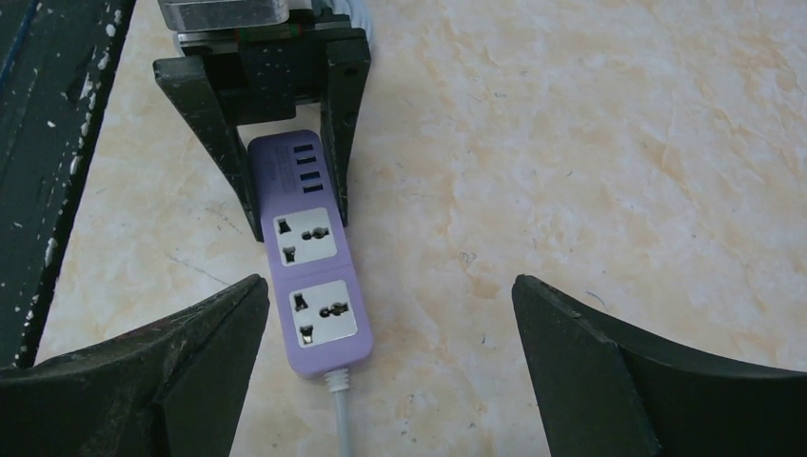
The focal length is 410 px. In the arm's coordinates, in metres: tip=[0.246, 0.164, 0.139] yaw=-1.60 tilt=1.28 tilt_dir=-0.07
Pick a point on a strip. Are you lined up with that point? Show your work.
Strip: at (309, 257)
Spot straight below the gripper: (369, 333)
Offset right in the image ~ -0.038 m
Offset up in the image ~ 0.044 m
Image right, in the arm's axes = (cos(yaw), sin(yaw)) = (cos(-1.60), sin(-1.60)) = (-0.029, -1.000)
Image up, in the arm's axes = (-sin(yaw), cos(yaw)) = (1.000, -0.029)
Move = offset right * image right + offset up * image up = -0.038 * (-0.029, -1.000) + 0.044 * (1.000, -0.029) = (0.045, 0.037) m
Goal = tip + move = (0.246, 0.164) + (0.045, 0.037) = (0.291, 0.201) m
Length of the move = sqrt(0.045**2 + 0.037**2) = 0.058 m
Lined up (within 0.02 m)? 0.058 >= 0.02, so no
